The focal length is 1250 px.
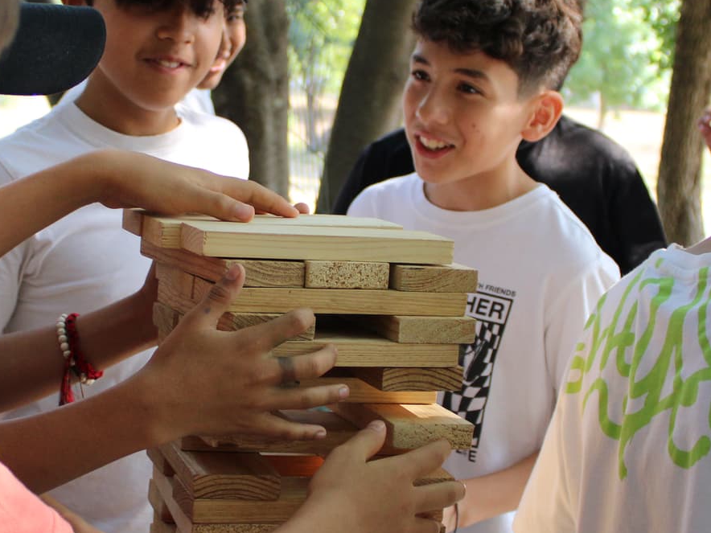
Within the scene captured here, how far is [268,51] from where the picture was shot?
635 cm

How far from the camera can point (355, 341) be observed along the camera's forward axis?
1.68 metres

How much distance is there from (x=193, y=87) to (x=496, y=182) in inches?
31.1

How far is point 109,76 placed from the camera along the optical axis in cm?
295

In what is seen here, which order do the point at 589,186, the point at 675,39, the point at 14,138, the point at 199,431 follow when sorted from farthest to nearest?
1. the point at 675,39
2. the point at 589,186
3. the point at 14,138
4. the point at 199,431

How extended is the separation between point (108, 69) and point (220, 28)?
0.31 meters

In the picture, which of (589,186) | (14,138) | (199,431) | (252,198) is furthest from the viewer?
(589,186)

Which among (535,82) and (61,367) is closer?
(61,367)

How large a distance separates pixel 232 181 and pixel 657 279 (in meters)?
0.66

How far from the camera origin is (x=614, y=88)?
40572mm

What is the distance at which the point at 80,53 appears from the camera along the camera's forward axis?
5.94 ft

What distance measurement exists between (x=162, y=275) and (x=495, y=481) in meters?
1.21

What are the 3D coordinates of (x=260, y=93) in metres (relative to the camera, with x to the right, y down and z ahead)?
(-0.48, -0.88, 6.33)

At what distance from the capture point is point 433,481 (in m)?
1.72

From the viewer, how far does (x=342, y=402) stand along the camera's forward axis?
1777 millimetres

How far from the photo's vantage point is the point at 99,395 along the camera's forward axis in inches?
64.6

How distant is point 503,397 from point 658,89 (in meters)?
12.8

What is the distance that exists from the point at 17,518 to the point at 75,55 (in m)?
0.82

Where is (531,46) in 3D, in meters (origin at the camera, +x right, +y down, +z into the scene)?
(0.44, -0.56, 3.22)

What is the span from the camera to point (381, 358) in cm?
168

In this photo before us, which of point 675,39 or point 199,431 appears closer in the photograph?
point 199,431

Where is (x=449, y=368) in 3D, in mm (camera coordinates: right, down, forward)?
(127, 140, 1724)

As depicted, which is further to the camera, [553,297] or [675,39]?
[675,39]
